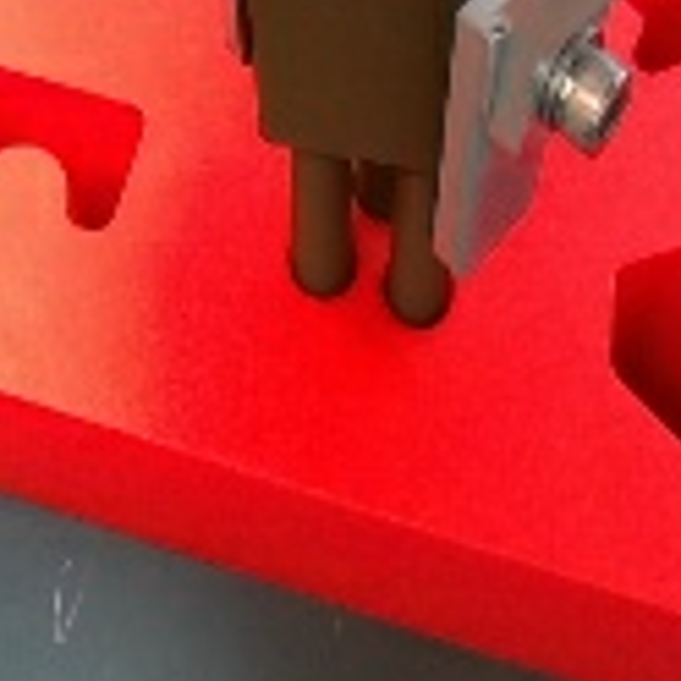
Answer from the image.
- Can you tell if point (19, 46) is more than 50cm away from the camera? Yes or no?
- no
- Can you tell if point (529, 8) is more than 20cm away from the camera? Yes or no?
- no
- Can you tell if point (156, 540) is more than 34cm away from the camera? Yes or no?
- no
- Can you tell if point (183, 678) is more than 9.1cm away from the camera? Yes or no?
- yes
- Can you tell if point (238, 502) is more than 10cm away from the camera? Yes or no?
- yes
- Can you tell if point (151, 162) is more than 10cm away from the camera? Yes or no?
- yes
